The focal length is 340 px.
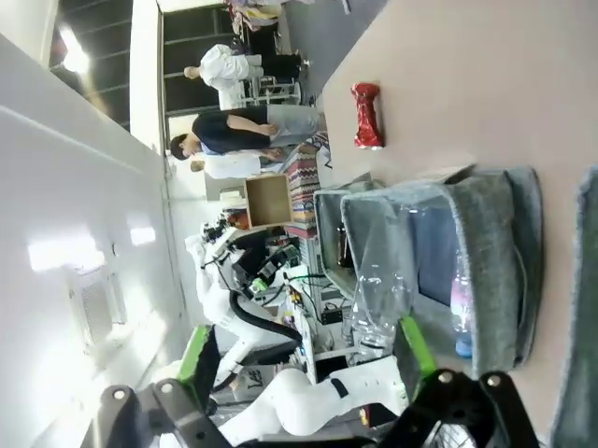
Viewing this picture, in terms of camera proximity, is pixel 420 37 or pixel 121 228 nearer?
pixel 420 37

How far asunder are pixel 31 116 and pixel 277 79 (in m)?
3.13

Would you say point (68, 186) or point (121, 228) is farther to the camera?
point (121, 228)

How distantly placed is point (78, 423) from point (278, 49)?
5436mm

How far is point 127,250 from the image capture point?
366.6 cm

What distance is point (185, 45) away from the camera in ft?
17.78

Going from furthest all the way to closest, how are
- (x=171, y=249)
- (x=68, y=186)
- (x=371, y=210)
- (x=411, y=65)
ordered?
(x=171, y=249), (x=68, y=186), (x=371, y=210), (x=411, y=65)

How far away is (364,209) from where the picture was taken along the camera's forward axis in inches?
20.58

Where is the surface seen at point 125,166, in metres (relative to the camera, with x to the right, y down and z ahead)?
(-2.256, -0.831, 3.908)

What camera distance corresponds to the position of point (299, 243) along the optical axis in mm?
2516

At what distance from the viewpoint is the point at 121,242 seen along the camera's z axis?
353.9 cm

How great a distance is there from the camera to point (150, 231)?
4678 mm

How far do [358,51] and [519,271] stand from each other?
21.55 inches

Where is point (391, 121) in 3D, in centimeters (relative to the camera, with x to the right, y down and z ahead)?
(15.9, -18.8, 54.4)

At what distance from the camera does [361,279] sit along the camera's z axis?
0.52 metres

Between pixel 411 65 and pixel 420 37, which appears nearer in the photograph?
pixel 420 37

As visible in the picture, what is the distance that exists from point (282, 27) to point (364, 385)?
18.089ft

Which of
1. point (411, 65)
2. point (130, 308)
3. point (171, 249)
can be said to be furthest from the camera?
point (171, 249)

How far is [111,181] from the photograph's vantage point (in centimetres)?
341.9

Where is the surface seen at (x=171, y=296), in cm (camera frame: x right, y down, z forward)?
(-210.4, 107.9, 517.7)

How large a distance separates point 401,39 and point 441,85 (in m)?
0.13

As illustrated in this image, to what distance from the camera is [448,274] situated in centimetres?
44.0

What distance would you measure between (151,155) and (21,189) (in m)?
3.52
